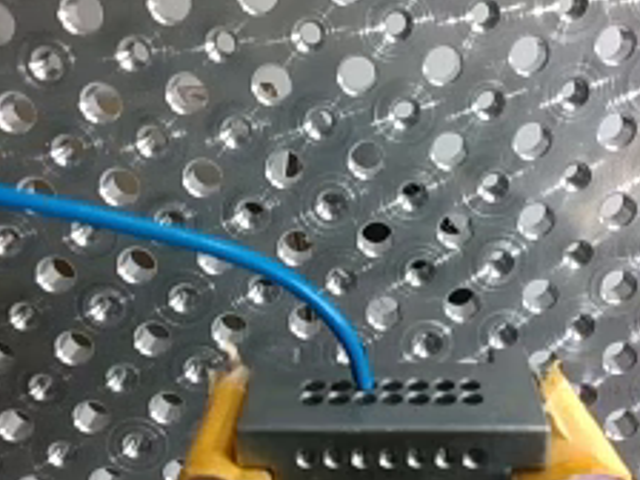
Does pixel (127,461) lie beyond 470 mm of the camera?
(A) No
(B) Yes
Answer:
(A)
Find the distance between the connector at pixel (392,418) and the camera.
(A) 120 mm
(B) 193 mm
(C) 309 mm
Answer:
(A)
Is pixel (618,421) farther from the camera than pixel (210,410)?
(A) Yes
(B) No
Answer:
(A)
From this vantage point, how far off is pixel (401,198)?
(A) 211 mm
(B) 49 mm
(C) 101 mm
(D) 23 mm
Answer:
(A)
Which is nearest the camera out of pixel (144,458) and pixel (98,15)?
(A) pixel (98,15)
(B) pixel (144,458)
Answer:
(A)
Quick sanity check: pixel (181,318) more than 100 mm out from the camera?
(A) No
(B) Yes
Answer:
(B)
